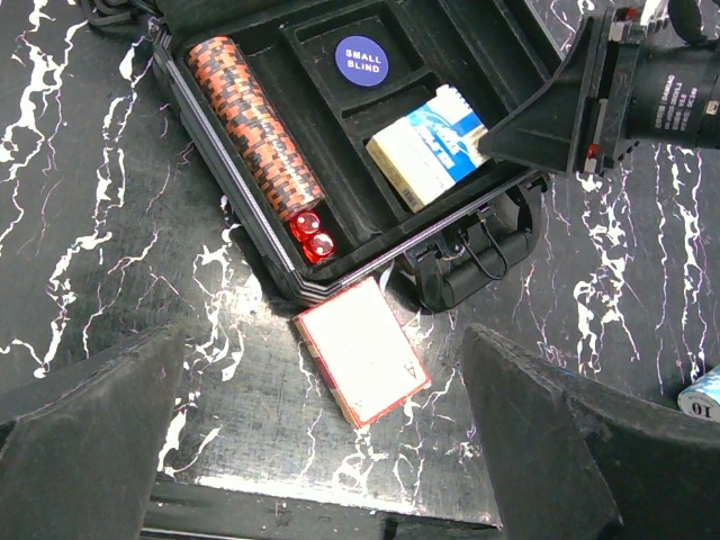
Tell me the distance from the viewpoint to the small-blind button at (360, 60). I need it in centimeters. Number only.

41.0

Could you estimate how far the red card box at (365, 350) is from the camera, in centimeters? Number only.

35.0

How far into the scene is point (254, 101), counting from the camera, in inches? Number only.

13.1

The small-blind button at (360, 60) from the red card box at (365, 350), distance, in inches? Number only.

9.5

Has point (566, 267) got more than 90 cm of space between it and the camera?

no

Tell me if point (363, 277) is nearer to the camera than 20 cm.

no

